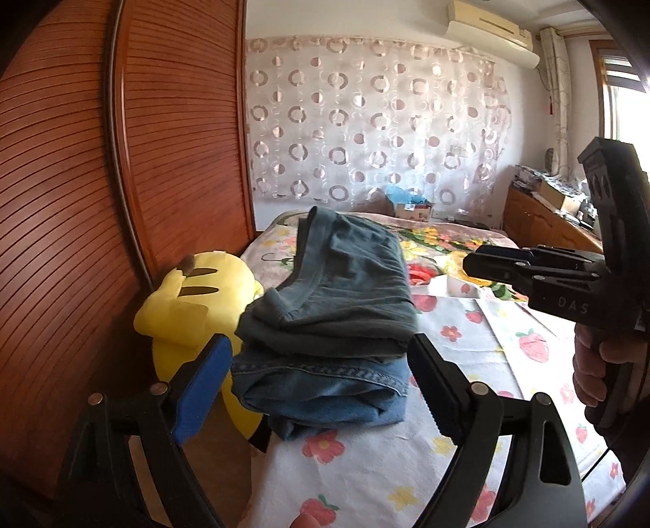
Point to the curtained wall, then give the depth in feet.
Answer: (374, 121), 5.2 feet
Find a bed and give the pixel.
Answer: (466, 345)
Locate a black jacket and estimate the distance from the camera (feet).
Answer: No black jacket in view, so I can't say.
